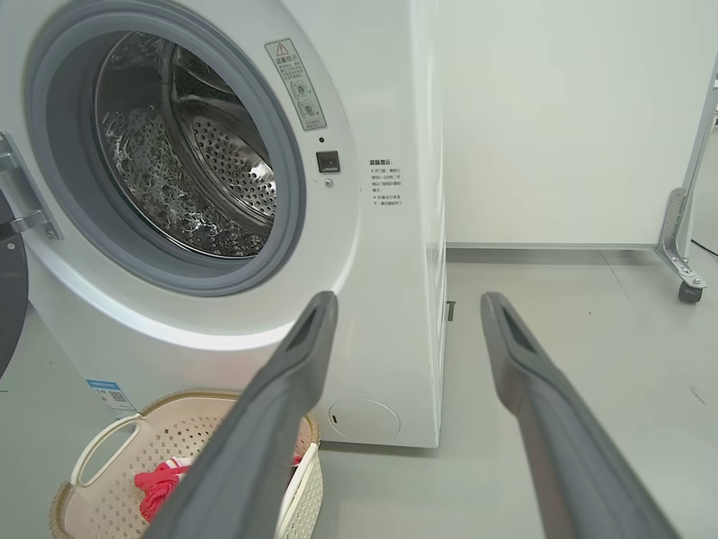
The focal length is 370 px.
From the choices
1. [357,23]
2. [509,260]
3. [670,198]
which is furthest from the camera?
[509,260]

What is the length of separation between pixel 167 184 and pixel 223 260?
0.32 m

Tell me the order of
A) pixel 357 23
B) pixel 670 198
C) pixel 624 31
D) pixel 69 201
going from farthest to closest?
pixel 670 198 → pixel 624 31 → pixel 69 201 → pixel 357 23

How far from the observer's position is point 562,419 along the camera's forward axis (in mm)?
66

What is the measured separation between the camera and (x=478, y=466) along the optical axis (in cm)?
53.2

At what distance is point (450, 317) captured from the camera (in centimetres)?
86.8

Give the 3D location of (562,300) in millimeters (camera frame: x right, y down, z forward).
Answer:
(511, 77, 868)

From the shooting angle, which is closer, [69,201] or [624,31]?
[69,201]

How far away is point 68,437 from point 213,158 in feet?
2.10

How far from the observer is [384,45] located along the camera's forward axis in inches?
12.38

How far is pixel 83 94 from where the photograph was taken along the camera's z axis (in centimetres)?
47.7

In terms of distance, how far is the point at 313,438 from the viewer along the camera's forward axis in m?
0.46

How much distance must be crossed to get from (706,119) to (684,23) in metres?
0.20

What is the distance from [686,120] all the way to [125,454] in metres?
1.22

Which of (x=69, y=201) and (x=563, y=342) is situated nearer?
(x=69, y=201)

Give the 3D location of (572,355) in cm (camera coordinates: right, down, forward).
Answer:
(44.0, 17.7, 70.0)

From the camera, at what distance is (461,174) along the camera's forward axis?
93.7cm

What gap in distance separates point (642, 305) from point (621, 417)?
1.237 feet

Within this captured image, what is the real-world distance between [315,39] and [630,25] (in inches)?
29.20

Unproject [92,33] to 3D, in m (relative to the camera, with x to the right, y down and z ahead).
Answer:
(-0.259, -0.230, 0.384)

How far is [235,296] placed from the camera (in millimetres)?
500

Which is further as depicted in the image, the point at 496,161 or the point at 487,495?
the point at 496,161

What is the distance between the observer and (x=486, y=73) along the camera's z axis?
2.660 feet
